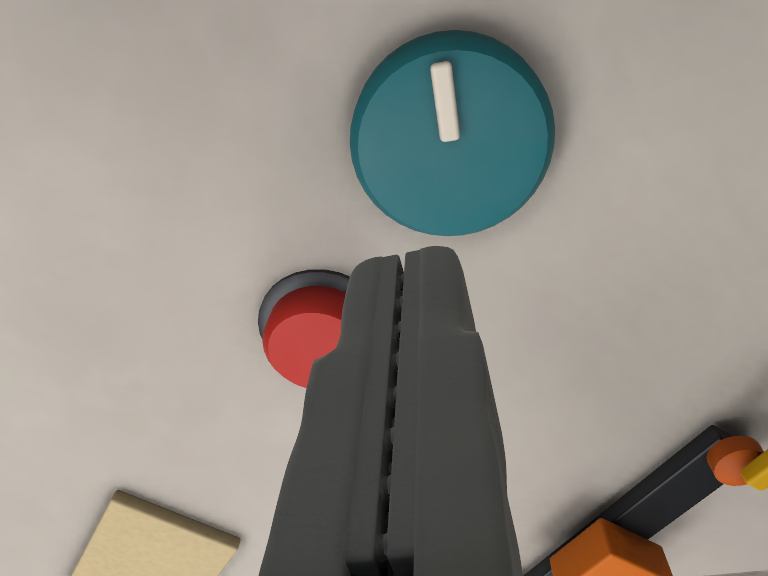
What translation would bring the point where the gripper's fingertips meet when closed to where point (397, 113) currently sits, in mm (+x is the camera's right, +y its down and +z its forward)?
(-2, -60, 89)

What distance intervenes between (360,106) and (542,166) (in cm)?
7.7

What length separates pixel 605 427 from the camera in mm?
345

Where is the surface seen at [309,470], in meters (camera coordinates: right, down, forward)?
(-0.010, 0.023, 0.077)

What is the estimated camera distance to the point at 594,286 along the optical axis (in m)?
0.30

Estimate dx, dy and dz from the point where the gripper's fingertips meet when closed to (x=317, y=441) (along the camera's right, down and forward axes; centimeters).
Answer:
(-1.7, 2.9, -6.4)

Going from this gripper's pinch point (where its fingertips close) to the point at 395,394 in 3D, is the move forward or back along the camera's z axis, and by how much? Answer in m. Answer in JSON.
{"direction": "back", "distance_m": 0.057}

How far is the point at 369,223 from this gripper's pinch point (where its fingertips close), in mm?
142

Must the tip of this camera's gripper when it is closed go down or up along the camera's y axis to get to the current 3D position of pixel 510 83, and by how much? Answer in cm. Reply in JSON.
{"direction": "up", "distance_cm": 6.9}

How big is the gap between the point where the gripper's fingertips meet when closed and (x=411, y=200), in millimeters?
112

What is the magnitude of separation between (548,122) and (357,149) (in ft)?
0.25

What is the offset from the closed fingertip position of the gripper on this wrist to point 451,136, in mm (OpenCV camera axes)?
(19, -51, 89)

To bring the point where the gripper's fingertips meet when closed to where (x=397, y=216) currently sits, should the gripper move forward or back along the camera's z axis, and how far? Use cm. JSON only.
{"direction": "forward", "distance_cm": 11.4}

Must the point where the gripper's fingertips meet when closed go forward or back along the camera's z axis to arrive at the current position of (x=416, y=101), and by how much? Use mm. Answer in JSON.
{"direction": "forward", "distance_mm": 86}

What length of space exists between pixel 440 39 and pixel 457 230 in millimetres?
78

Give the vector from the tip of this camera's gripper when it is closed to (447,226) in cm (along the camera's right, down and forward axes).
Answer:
(2.0, -1.8, 11.4)

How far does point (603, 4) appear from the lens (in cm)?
23.2

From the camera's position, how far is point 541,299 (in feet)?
0.99

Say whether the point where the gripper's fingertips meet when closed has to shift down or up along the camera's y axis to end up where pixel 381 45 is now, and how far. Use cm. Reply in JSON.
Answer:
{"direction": "up", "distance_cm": 9.0}

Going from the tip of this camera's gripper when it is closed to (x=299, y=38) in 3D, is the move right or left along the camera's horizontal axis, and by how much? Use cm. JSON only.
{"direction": "left", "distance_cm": 4.2}
